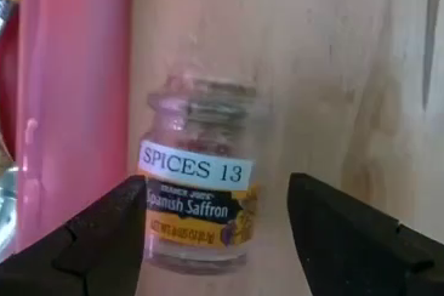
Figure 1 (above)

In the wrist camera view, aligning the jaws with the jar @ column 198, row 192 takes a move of 0.005 m to the left and 0.001 m down.
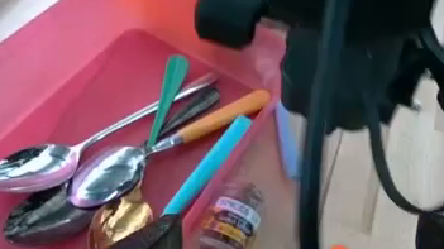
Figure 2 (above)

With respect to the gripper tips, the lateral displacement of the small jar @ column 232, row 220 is 0.033 m to the left.
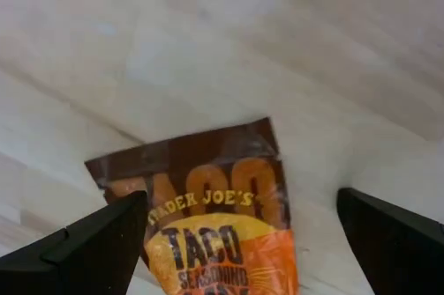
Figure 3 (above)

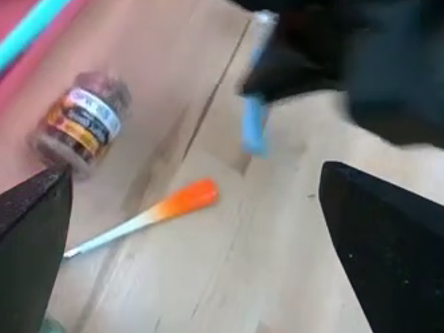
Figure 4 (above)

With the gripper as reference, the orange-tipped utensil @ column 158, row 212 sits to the left.
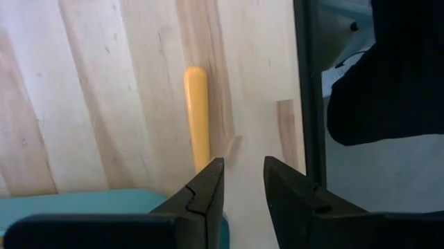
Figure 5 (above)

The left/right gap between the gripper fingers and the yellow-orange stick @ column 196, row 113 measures 0.034 m to the left.
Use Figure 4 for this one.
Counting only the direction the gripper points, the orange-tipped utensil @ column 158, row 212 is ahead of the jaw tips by 0.130 m.
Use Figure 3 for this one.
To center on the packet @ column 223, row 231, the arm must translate left.
